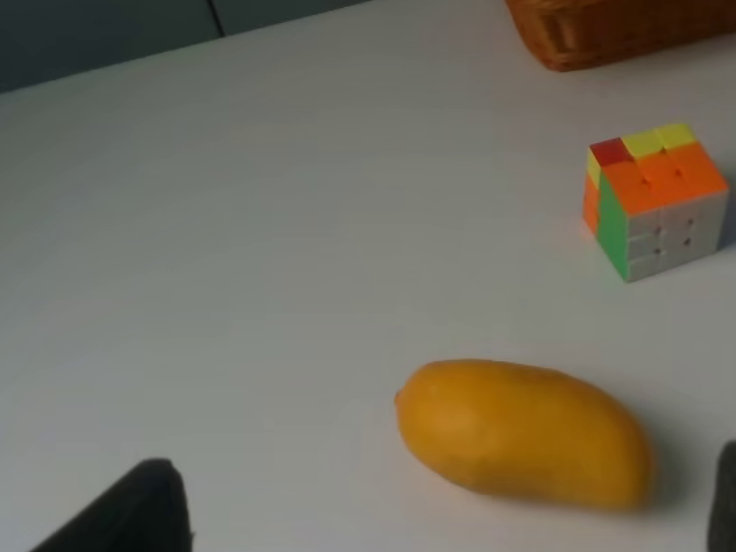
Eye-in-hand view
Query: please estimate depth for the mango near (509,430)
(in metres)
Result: 0.365 m
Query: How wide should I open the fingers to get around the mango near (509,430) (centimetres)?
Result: 6.0 cm
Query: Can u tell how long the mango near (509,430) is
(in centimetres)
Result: 11.6 cm
